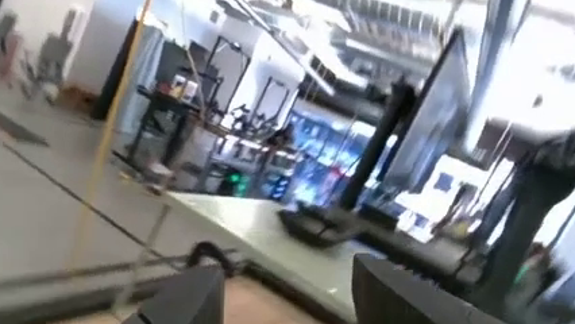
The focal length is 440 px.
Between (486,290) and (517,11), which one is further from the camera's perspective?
(517,11)

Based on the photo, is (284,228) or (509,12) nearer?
(284,228)

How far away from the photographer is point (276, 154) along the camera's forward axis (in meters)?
4.950

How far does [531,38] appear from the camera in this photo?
153.39 inches

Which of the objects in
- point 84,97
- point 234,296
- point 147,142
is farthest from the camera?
point 84,97

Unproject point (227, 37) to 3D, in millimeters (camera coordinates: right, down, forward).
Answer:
(-709, -1441, 5137)

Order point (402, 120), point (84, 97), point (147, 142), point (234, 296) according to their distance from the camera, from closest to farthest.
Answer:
1. point (234, 296)
2. point (402, 120)
3. point (147, 142)
4. point (84, 97)

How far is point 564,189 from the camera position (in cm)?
69.9

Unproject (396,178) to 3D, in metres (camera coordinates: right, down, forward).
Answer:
(0.300, 0.049, 1.258)

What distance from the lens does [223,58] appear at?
4.954 meters

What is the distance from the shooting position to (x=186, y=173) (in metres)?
4.790

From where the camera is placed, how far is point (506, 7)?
266.2 cm

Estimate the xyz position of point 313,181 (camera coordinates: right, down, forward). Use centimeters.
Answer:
(28.4, 22.8, 500.6)

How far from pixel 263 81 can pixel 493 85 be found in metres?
2.337

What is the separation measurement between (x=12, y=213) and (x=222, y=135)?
2562 millimetres

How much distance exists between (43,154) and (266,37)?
2.751m

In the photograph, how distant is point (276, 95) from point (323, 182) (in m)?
1.139

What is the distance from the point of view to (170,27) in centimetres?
511.5

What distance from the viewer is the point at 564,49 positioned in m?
3.842

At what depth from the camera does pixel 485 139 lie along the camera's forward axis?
415.9cm

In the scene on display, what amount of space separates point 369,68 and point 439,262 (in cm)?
417.5

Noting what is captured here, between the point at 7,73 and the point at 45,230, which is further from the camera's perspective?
the point at 7,73

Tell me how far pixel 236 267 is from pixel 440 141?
103.5cm
